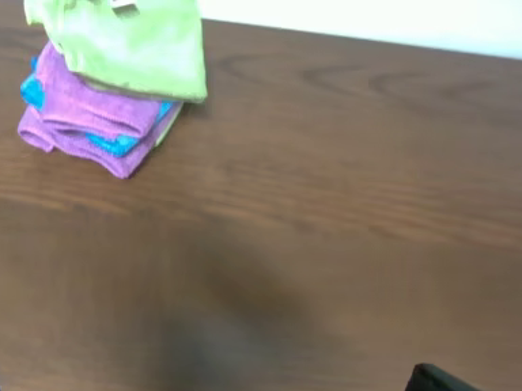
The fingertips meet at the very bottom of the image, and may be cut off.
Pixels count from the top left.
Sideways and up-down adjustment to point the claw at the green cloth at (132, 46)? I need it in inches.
left 2.3 / up 1.8

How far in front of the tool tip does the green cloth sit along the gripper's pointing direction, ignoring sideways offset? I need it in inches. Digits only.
14.2

